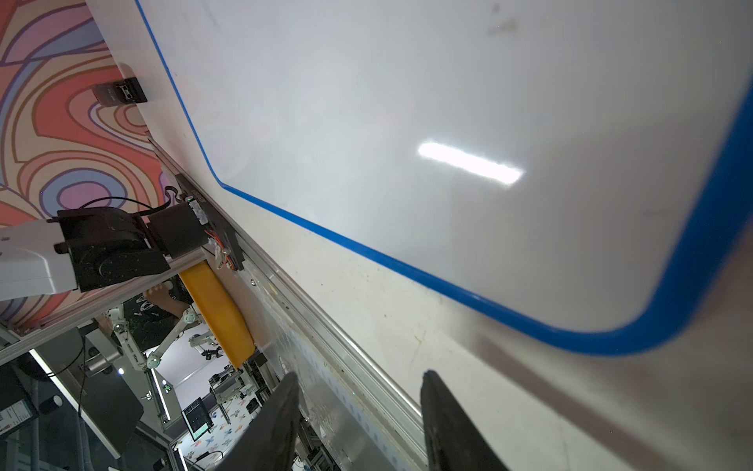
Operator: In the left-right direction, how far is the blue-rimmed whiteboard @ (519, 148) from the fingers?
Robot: right 33 millimetres
